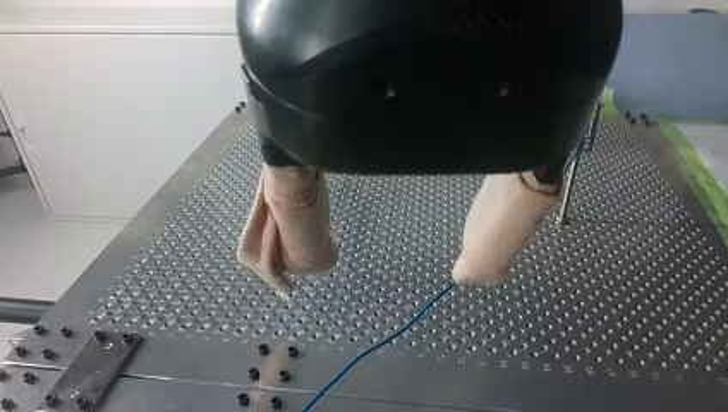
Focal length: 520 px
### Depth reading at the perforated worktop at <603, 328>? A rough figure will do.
55 centimetres, roughly.

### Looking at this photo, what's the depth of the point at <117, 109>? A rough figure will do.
The depth is 168 centimetres.

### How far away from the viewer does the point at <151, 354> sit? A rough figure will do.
Maybe 53 centimetres.

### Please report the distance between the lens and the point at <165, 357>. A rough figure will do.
I'd say 53 centimetres.

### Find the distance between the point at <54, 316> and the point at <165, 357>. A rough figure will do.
About 16 centimetres.

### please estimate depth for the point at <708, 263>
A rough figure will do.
About 64 centimetres from the camera.

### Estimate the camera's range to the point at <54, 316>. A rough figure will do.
It's roughly 58 centimetres from the lens.

